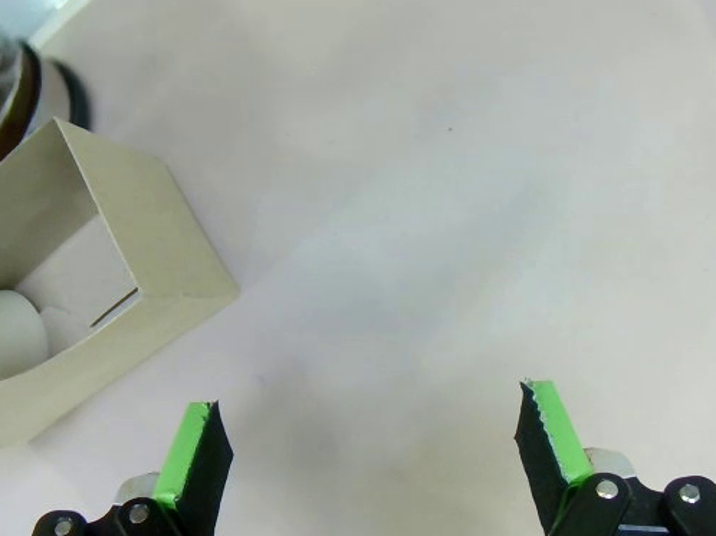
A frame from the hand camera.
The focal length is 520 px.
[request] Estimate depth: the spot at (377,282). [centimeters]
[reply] 24.5 centimeters
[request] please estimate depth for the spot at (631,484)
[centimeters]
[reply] 9.5 centimeters
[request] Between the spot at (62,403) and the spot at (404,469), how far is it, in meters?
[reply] 0.178 meters
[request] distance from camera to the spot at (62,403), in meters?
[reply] 0.235 meters
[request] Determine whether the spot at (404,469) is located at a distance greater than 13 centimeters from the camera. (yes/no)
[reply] Yes
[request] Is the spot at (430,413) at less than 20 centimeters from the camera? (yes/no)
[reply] No
